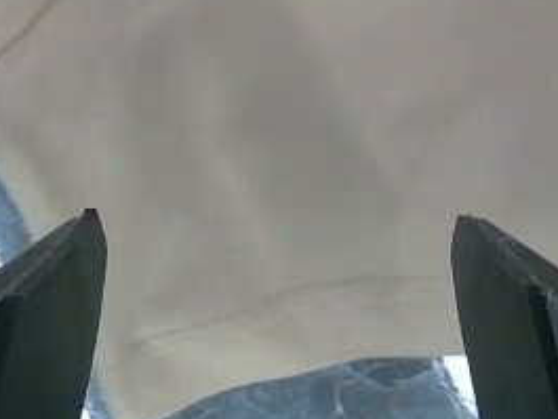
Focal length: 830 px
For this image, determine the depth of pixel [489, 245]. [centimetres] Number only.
12.8
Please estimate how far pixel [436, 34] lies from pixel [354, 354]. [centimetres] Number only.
8.4
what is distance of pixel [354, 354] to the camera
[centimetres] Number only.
21.4
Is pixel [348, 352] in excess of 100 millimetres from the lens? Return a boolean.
true
